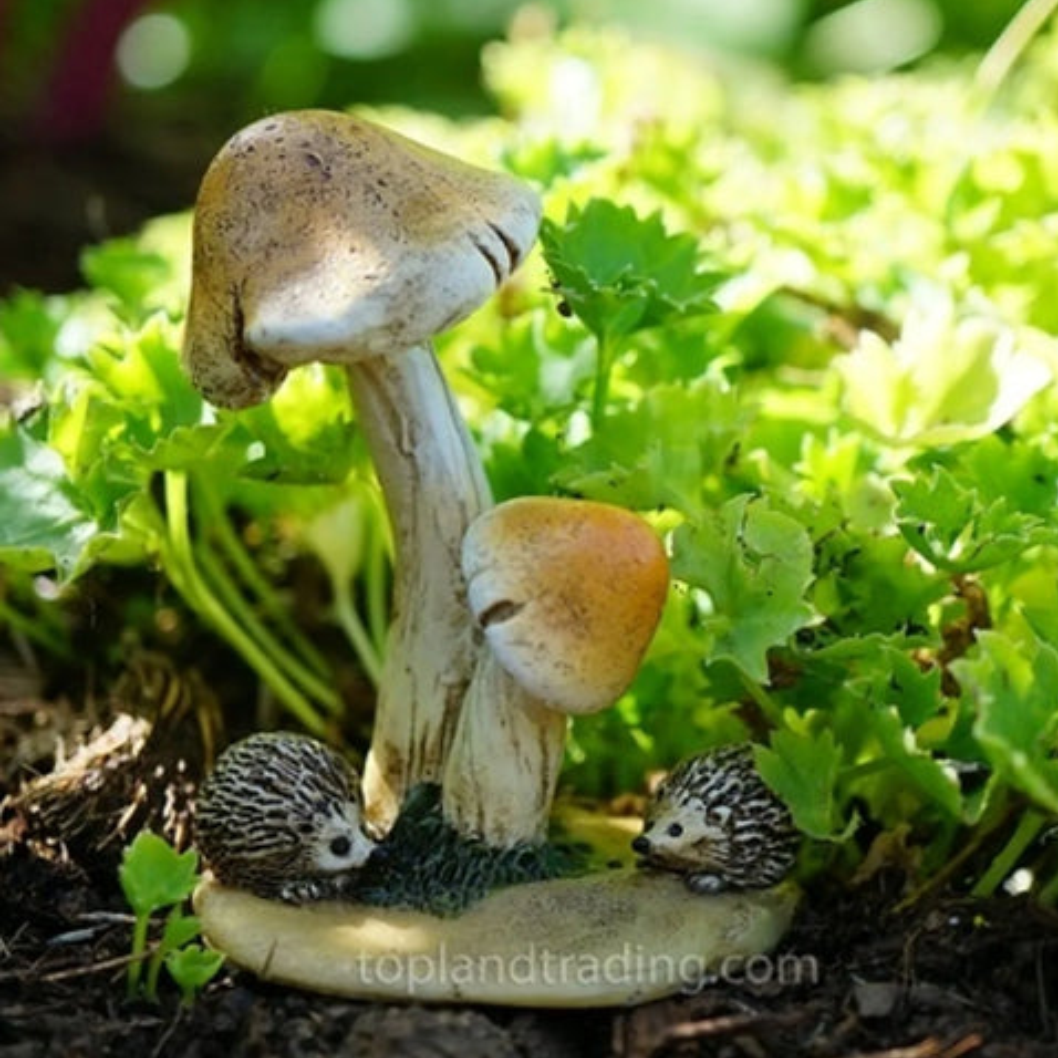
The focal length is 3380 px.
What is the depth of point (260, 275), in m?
0.52
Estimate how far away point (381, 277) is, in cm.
50.9
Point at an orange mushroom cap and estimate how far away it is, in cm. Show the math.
Pixel: (565, 596)
Edges: (516, 499), (618, 696)
Span in pixels = sqrt((618 - 516)^2 + (696 - 499)^2) = 222 px
Real span ≈ 3.5 cm
Depth = focal length * real span / span in pixels = 3380 * 3.5 / 222 = 53.3 cm
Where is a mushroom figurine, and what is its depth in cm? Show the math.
Pixel: (457, 589)
Edges: (317, 111), (543, 1001)
Span in pixels = sqrt((543 - 317)^2 + (1001 - 111)^2) = 918 px
Real span ≈ 14.5 cm
Depth = focal length * real span / span in pixels = 3380 * 14.5 / 918 = 53.4 cm
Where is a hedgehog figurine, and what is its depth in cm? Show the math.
Pixel: (282, 817)
Edges: (211, 775), (361, 864)
Span in pixels = sqrt((361 - 211)^2 + (864 - 775)^2) = 174 px
Real span ≈ 2.8 cm
Depth = focal length * real span / span in pixels = 3380 * 2.8 / 174 = 54.4 cm
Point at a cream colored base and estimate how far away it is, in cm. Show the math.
Pixel: (505, 941)
Edges: (218, 946), (784, 932)
Span in pixels = sqrt((784 - 218)^2 + (946 - 932)^2) = 566 px
Real span ≈ 9.0 cm
Depth = focal length * real span / span in pixels = 3380 * 9.0 / 566 = 53.7 cm
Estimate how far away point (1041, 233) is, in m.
0.66
